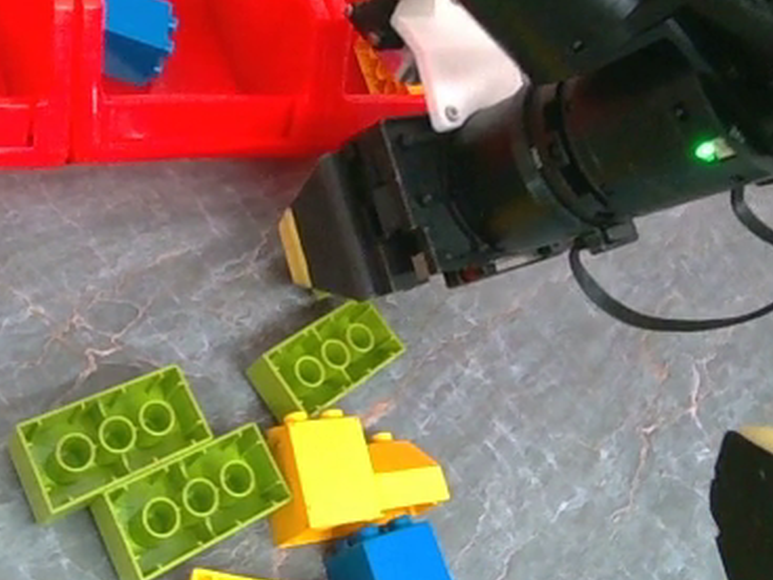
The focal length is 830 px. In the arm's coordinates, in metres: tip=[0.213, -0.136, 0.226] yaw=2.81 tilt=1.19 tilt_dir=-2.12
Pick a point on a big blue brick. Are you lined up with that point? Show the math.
Big blue brick: at (141, 24)
Spot straight below the gripper: below the image
Error right in the image ~ 0.007 m
Error up in the image ~ 0.268 m
Image right, in the arm's axes = (cos(yaw), sin(yaw)) = (cos(2.81), sin(2.81)) = (-0.946, 0.326)
Image up, in the arm's axes = (-sin(yaw), cos(yaw)) = (-0.326, -0.946)
Move = error right * image right + error up * image up = 0.007 * (-0.946, 0.326) + 0.268 * (-0.326, -0.946) = (-0.094, -0.251) m
New position = tip + move = (0.213, -0.136) + (-0.094, -0.251) = (0.119, -0.387) m
Length of the move = sqrt((-0.094)**2 + (-0.251)**2) = 0.268 m
Lined up (within 0.02 m)? 0.268 >= 0.02, so no
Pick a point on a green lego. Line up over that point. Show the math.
Green lego: at (80, 448)
Spot straight below the gripper: below the image
Error right in the image ~ 0.016 m
Error up in the image ~ 0.074 m
Image right, in the arm's axes = (cos(yaw), sin(yaw)) = (cos(2.81), sin(2.81)) = (-0.946, 0.326)
Image up, in the arm's axes = (-sin(yaw), cos(yaw)) = (-0.326, -0.946)
Move = error right * image right + error up * image up = 0.016 * (-0.946, 0.326) + 0.074 * (-0.326, -0.946) = (-0.039, -0.065) m
New position = tip + move = (0.213, -0.136) + (-0.039, -0.065) = (0.174, -0.201) m
Length of the move = sqrt((-0.039)**2 + (-0.065)**2) = 0.076 m
Lined up before the move (within 0.02 m)? 0.076 >= 0.02, so no
